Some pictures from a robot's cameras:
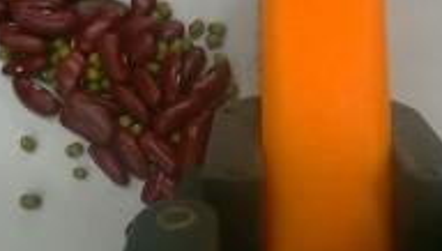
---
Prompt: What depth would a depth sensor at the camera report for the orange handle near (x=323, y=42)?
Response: 72 millimeters

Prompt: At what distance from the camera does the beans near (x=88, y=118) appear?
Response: 151 millimeters

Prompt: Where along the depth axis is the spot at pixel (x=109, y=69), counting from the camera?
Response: 151 millimeters

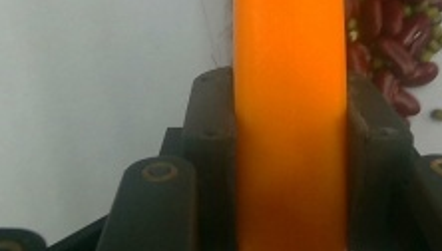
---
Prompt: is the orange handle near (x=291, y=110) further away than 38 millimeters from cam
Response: yes

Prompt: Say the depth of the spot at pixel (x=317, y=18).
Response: 77 millimeters

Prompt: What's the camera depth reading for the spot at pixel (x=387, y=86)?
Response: 139 millimeters

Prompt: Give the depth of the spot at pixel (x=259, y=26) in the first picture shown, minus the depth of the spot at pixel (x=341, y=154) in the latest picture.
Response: 78 millimeters

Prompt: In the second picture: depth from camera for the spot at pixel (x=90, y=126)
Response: 158 millimeters

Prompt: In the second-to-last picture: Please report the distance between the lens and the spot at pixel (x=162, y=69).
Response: 152 millimeters

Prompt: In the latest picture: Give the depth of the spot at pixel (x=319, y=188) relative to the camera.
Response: 78 millimeters

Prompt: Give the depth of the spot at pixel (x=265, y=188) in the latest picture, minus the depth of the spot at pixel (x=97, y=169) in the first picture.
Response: -77 millimeters

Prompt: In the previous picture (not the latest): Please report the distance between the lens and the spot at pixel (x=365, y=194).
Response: 75 millimeters

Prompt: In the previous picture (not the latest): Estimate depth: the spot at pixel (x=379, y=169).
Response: 75 millimeters

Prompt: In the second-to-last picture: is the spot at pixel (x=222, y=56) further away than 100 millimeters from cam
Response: yes

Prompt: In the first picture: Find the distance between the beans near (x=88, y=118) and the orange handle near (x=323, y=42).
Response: 96 millimeters

